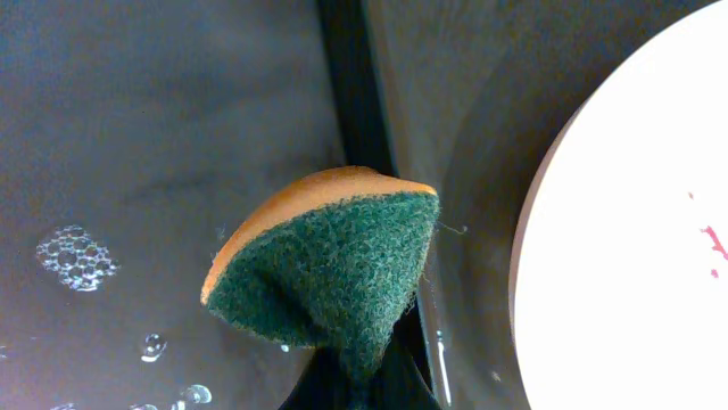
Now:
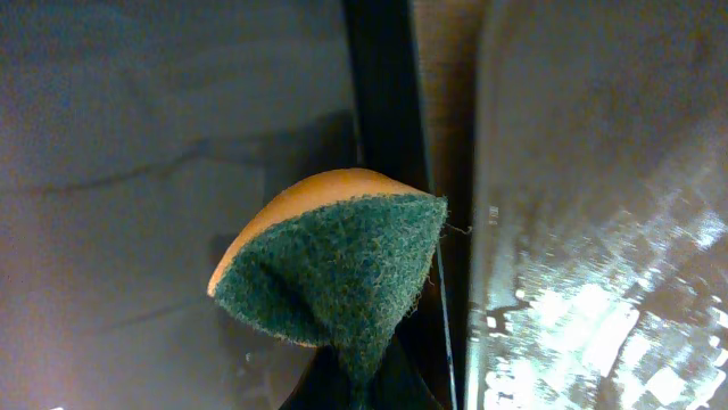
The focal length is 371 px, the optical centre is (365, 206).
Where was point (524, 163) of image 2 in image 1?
[418, 43]
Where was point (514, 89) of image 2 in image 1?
out of view
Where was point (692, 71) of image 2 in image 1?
out of view
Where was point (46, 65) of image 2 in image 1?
out of view
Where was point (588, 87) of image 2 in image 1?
out of view
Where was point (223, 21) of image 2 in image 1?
out of view
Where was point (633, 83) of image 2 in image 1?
out of view
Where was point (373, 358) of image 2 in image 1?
on the gripper
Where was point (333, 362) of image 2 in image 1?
on the gripper
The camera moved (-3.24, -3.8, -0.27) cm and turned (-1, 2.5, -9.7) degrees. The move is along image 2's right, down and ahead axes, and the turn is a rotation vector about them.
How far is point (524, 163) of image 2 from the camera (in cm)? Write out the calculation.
Same point in image 1: (418, 43)
Lens distortion: small
Without the rotation = (418, 43) rotated by (1, -2.5, 9.7) degrees = (429, 46)
Shift in y = 46 - 163 = -117 px
Pixels from centre = 46 - 206 = -160 px
Depth = (focal length * move down - pixels from centre * move ahead) / shift = (371 * (-3.8) - (-160) * (-0.27)) / (-117) = (-1409.8 - 43.2) / (-117) = -1453 / (-117) = 12.4 cm
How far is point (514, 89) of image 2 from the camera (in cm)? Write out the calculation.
Same point in image 1: out of view, so can't triangulate
Depth by eye ≈ 11.9 cm
